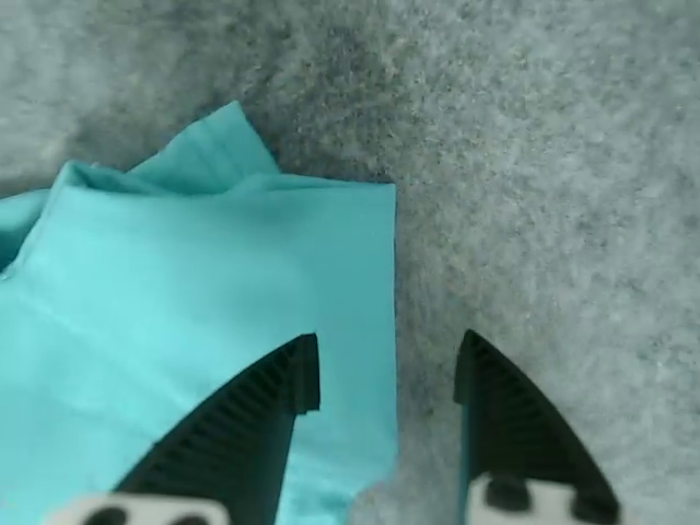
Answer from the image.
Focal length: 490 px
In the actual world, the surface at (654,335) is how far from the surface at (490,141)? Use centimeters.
9.8 cm

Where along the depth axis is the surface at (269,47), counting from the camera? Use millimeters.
156 mm

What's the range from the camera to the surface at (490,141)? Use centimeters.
16.4 cm

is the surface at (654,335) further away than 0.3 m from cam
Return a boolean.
false

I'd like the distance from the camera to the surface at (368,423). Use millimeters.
200 mm

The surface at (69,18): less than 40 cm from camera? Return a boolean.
true

